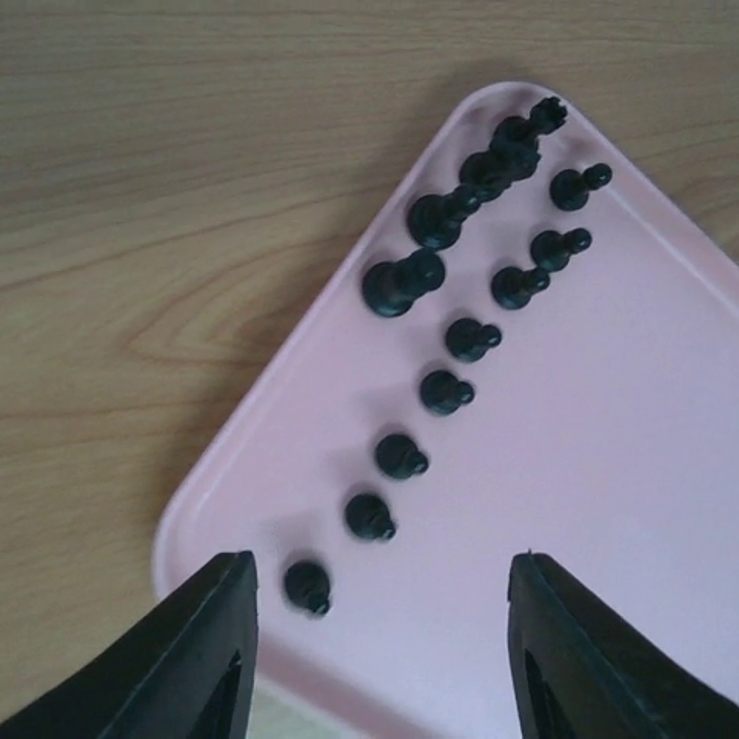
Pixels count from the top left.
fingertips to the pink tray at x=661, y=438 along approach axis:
0.135 metres.
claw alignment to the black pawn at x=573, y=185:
0.069 metres to the right and 0.041 metres up.
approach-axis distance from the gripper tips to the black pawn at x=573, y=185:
0.158 metres.
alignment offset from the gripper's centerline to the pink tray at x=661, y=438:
0.110 metres to the right and 0.053 metres down.
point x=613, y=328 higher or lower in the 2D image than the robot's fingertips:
Higher.
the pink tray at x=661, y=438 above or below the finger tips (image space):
Above.
